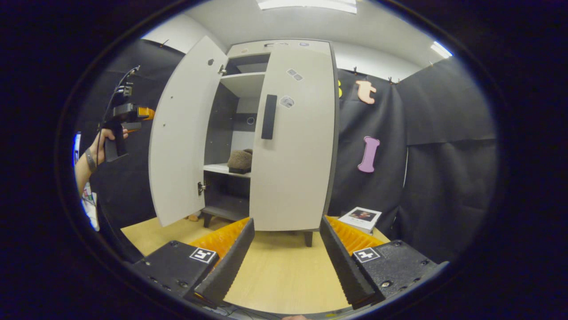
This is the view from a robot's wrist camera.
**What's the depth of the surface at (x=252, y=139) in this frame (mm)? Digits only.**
760

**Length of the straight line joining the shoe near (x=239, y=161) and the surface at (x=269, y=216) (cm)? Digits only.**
23.3

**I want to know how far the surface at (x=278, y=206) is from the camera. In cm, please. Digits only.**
45.0

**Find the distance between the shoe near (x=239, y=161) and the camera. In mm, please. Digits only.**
450

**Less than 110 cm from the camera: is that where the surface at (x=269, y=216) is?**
Yes

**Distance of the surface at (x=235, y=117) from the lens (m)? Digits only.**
0.757

